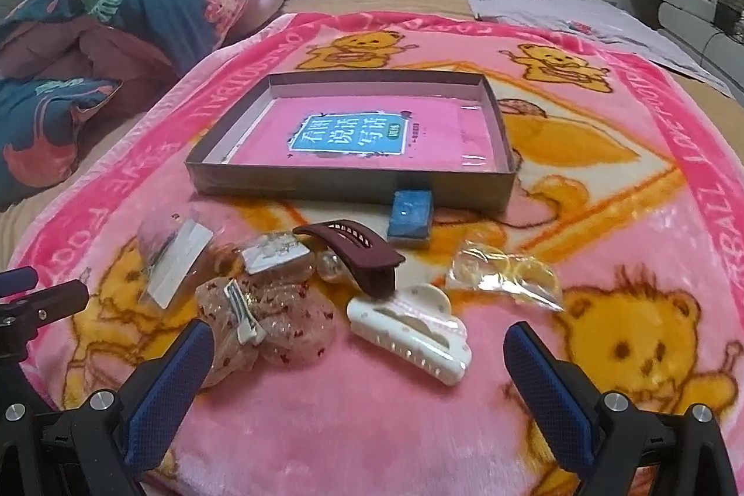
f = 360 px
Going straight from the shallow grey cardboard box @ (350, 184) to the maroon hair clip @ (356, 251) covers 10.2 cm.
Seen from the camera, the shallow grey cardboard box lies at a depth of 29.5 cm.
End to end, the small blue block spans about 4.7 cm.
The distance from the fluffy pink blanket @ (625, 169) to the small blue block @ (412, 210) is 26.7 cm.
Seen from the camera, the fluffy pink blanket lies at a depth of 31.5 cm.
